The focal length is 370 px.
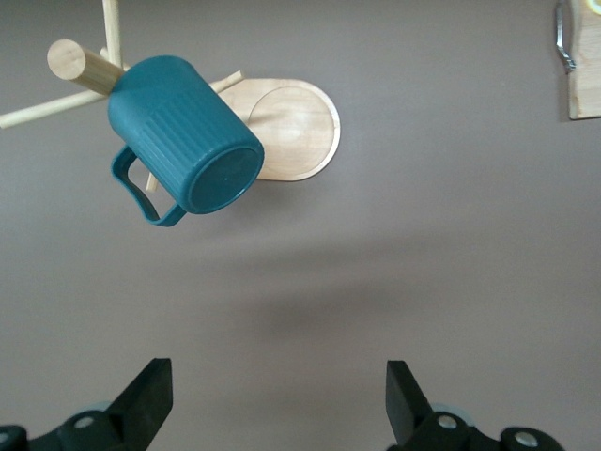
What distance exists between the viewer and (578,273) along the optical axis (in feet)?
1.691

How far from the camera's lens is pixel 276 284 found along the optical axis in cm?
53.6

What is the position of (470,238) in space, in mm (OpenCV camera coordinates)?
(238, 12, 515)

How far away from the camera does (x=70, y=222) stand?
53.7cm

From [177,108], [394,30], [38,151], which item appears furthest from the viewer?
[38,151]

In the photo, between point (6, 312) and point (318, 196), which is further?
point (6, 312)

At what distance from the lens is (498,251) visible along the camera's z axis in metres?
0.516

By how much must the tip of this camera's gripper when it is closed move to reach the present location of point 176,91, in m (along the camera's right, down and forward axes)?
(-0.079, -0.159, 0.090)

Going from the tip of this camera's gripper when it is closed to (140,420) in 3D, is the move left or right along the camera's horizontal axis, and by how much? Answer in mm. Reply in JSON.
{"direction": "left", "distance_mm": 45}

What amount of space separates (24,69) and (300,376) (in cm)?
59.6

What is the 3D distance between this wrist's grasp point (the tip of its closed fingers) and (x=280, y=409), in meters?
0.453

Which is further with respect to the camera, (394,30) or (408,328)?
(408,328)

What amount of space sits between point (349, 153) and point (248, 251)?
201 mm

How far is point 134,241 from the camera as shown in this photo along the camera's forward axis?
0.537 m

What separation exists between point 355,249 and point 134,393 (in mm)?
426

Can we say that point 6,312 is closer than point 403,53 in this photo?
No

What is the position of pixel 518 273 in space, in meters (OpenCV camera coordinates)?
(0.310, 0.063, 0.519)

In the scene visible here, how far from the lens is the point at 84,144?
20.54 inches

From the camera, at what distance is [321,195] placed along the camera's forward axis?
517 mm

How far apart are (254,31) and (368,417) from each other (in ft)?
1.928

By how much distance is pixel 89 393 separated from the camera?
1.873 feet

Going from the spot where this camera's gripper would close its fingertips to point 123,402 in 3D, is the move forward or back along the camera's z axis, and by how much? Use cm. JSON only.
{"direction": "back", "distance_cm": 4.8}

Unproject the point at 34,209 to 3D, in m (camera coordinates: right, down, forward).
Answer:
(-0.400, -0.031, 0.536)

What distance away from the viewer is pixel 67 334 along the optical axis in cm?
55.9

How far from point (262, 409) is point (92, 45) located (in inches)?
23.05

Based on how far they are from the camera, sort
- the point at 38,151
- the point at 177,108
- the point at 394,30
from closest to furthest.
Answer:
the point at 177,108
the point at 394,30
the point at 38,151

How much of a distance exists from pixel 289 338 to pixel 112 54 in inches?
16.60
